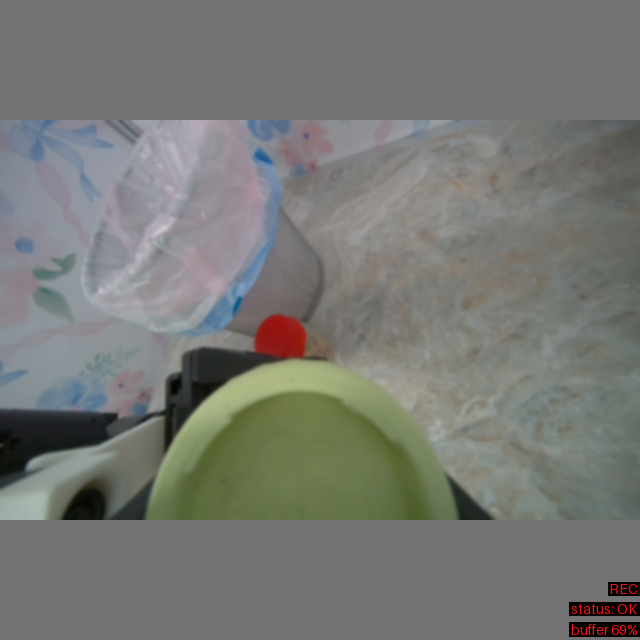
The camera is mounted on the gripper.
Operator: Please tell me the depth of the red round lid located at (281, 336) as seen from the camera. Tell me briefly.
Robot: Its depth is about 29.1 centimetres.
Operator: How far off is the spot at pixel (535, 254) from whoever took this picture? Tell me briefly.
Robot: Close to 27.8 centimetres.
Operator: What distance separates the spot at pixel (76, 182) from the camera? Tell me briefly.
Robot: It's roughly 55.4 centimetres from the lens.
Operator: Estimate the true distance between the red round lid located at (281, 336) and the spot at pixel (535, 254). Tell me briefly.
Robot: Estimated: 33.2 centimetres.
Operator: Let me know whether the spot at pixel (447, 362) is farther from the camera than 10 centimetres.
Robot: Yes.
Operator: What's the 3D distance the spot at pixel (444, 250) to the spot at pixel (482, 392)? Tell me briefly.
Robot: 19.2 centimetres
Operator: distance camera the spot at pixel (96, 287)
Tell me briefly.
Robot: The camera is 27.0 centimetres from the spot at pixel (96, 287).
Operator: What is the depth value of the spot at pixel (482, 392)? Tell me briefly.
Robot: Approximately 27.0 centimetres.
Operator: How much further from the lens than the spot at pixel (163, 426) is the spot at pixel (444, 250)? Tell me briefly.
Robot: Around 20.1 centimetres deeper.
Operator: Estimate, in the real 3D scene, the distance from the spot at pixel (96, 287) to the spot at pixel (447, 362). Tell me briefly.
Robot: Close to 45.0 centimetres.
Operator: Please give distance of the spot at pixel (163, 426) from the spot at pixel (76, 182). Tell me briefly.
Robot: Straight line: 74.4 centimetres.
